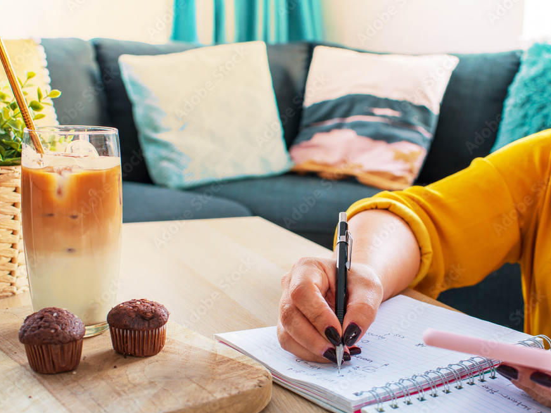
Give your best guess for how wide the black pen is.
8 mm
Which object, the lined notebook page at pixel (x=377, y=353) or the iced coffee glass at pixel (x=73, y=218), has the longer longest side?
the lined notebook page
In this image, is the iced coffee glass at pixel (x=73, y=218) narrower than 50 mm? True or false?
false
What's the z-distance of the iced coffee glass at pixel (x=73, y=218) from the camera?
650 mm
